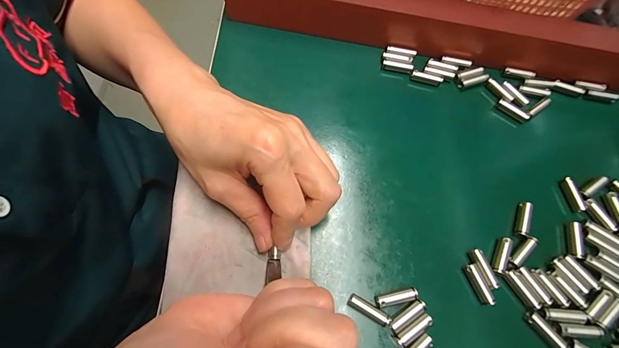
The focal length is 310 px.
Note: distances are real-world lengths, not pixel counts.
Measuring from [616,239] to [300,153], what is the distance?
22.1 cm

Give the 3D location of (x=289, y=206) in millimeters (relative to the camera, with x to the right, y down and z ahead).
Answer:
(-10, 17, 159)

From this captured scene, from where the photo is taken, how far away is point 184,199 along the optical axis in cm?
19.9

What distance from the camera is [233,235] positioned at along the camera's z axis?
0.639 ft

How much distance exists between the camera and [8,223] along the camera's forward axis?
14.8 cm

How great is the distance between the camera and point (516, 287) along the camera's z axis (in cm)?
19.2

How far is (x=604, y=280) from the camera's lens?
194mm

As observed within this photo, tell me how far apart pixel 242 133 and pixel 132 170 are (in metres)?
0.181

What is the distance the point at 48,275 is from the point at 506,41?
37.6 cm

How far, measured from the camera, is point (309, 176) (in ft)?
0.558

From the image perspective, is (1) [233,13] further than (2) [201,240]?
Yes

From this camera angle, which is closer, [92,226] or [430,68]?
[92,226]

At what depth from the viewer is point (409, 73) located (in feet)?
0.835

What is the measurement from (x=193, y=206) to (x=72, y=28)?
0.563 feet

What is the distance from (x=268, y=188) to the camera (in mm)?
158

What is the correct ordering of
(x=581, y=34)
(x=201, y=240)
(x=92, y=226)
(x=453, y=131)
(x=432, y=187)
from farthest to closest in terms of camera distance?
(x=432, y=187), (x=453, y=131), (x=581, y=34), (x=92, y=226), (x=201, y=240)

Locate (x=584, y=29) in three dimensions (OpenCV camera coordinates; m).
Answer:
(0.212, -0.111, 0.236)

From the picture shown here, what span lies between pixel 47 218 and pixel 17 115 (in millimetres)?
57

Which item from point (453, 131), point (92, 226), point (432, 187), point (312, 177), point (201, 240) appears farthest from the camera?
point (432, 187)

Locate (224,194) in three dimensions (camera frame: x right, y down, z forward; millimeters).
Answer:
(-49, 12, 176)

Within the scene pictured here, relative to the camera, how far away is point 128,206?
0.268m

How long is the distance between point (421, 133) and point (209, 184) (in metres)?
0.425

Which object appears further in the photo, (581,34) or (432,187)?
(432,187)
